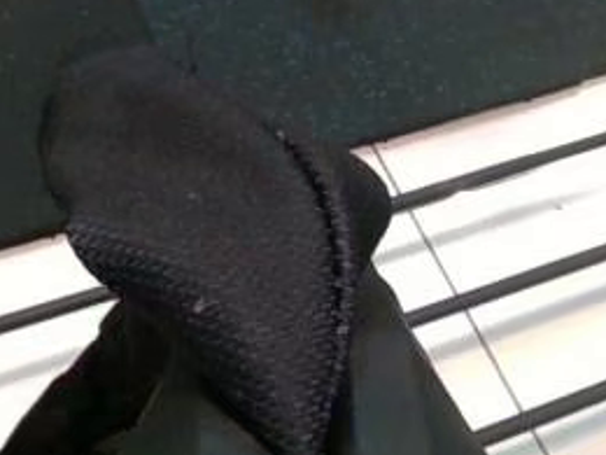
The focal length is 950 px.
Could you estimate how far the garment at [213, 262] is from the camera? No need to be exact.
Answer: 76 mm.
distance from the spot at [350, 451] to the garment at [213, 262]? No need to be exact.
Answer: 18 mm.
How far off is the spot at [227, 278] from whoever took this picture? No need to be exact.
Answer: 75 mm.
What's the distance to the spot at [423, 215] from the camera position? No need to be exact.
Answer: 941 mm.
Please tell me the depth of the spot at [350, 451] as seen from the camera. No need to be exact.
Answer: 71 mm.
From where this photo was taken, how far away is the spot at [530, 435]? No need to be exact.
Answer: 838 mm.
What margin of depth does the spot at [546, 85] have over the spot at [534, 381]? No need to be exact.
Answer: 169 mm.
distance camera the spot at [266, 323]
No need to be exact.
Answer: 73 mm.
